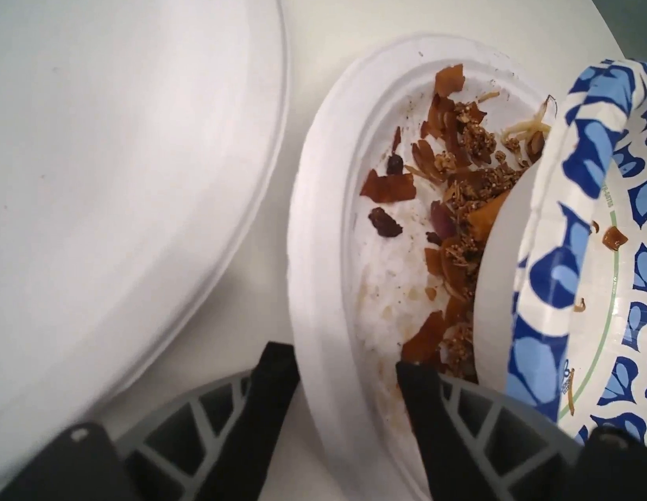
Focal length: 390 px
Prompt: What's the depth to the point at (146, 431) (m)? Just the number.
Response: 0.077

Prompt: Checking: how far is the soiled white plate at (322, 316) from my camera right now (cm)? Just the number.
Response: 10.3

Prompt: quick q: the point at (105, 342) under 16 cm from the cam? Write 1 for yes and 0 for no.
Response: 1

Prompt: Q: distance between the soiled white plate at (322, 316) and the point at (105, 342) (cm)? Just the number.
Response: 5.3

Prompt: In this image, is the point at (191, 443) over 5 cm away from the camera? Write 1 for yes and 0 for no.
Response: 1

